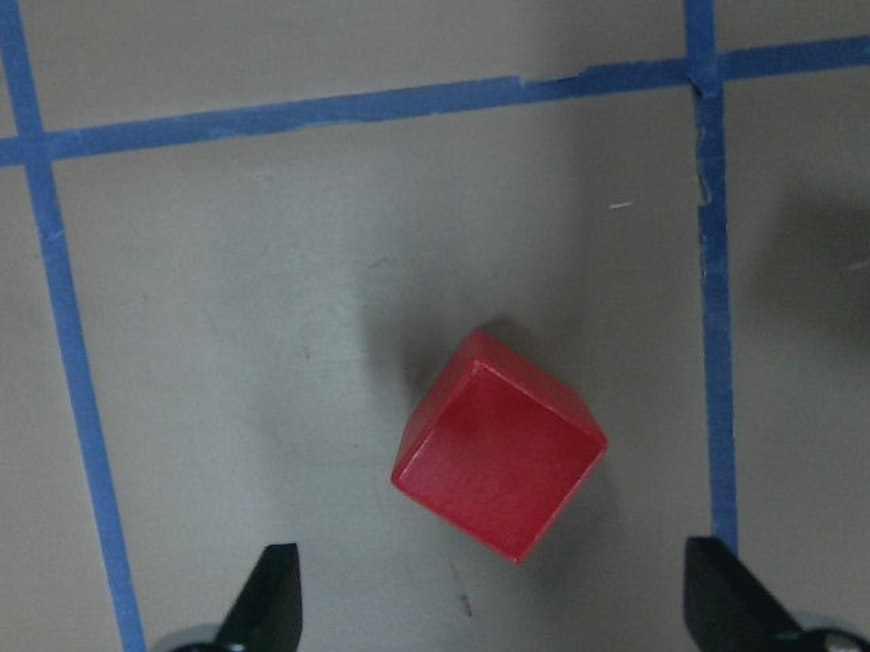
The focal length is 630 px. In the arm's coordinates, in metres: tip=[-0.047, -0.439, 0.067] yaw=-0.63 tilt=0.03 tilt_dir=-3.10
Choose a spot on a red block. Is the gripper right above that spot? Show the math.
Red block: at (499, 444)
Where the gripper would land: (483, 504)
Offset right in the picture ≈ 0.004 m
Offset up in the picture ≈ 0.019 m
Picture right, in the arm's axes = (cos(yaw), sin(yaw)) = (cos(-0.63), sin(-0.63)) = (0.808, -0.589)
Picture up, in the arm's axes = (-sin(yaw), cos(yaw)) = (0.589, 0.808)
Move = offset right × picture right + offset up × picture up = 0.004 × (0.808, -0.589) + 0.019 × (0.589, 0.808) = (0.014, 0.013) m
New position = tip + move = (-0.047, -0.439) + (0.014, 0.013) = (-0.033, -0.426) m
Length of the move = √(0.014² + 0.013²) = 0.019 m
Lined up (within 0.02 m)? 0.019 < 0.02, so yes
